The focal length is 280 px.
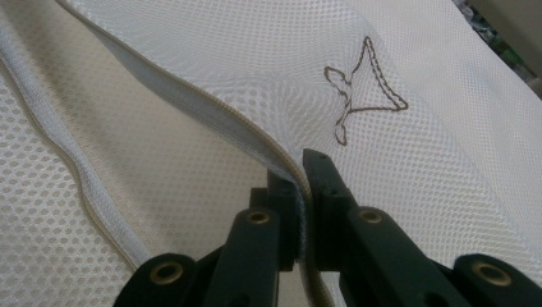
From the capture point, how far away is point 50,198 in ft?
0.399

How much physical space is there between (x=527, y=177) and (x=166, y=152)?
32.0 centimetres

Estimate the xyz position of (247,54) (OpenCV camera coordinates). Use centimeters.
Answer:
(-1.5, -6.6, 18.6)

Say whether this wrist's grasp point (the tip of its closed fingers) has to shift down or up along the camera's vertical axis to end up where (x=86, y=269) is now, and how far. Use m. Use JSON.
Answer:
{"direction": "down", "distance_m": 0.043}

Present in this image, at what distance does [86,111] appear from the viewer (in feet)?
0.462

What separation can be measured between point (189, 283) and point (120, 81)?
133 millimetres

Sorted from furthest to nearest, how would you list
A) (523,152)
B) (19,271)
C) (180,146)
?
1. (523,152)
2. (180,146)
3. (19,271)

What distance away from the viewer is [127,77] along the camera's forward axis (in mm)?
150

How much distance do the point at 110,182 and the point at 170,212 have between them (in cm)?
3.2

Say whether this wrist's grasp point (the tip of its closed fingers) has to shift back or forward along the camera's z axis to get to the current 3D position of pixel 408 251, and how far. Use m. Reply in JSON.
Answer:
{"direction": "back", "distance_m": 0.056}

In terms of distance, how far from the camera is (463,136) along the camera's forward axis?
252 millimetres

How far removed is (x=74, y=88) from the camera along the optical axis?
0.142 m

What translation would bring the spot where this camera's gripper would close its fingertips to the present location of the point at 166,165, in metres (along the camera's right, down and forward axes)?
(-0.063, 0.000, 0.032)

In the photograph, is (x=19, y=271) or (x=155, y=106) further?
(x=155, y=106)

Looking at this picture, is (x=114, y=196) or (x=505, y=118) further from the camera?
(x=505, y=118)

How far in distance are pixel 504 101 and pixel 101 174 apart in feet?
1.235

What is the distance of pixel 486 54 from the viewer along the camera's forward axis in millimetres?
320

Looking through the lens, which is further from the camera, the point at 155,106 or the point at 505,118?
the point at 505,118

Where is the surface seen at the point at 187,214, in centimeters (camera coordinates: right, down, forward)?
(-4.2, 3.1, 13.9)

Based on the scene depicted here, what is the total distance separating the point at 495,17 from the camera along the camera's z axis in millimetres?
1191

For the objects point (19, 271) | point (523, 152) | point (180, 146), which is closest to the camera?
point (19, 271)

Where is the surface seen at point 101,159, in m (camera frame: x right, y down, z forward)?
(-0.083, 0.003, 0.135)

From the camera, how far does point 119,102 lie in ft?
0.485

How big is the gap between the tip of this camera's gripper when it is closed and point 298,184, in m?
0.029

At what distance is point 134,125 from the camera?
0.146 metres

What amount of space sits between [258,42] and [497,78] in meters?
0.288

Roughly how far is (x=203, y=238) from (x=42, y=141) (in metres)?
0.088
